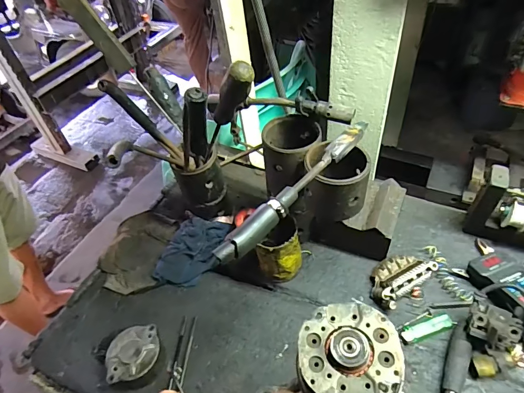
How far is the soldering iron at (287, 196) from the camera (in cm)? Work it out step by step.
Opposite edges: (217, 261), (366, 126)
Real size across the line of sight ≈ 25.4 cm
Size in the image = √((366 − 217)² + (261 − 126)²) = 201 px
Focal length ≈ 370 px
Distance from the camera = focal length × real size / size in the image = 370 × 25.4 / 201 = 46.8 cm
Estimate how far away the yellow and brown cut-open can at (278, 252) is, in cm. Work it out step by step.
Opposite edges: (287, 215), (287, 281)
Real size across the line of sight ≈ 11.1 cm
Size in the image = 281 − 215 = 66 px
Distance from the camera = focal length × real size / size in the image = 370 × 11.1 / 66 = 62.2 cm
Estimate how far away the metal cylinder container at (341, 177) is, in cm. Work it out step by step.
Opposite edges: (329, 141), (329, 221)
Real size across the line of sight ≈ 11.4 cm
Size in the image = 221 − 141 = 80 px
Distance from the camera = focal length × real size / size in the image = 370 × 11.4 / 80 = 52.7 cm
